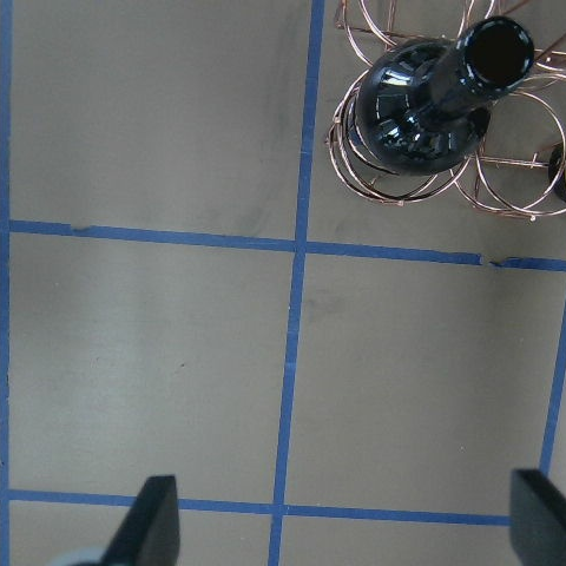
Along the gripper's pointing direction, the bottle near (427,97) lies ahead of the fingertips by 0.099m.
The up/down move of the end effector in its own frame that lines it up with the bottle near (427,97) is 0.134m up.
To grasp the bottle near (427,97), the jaws have to slide right.
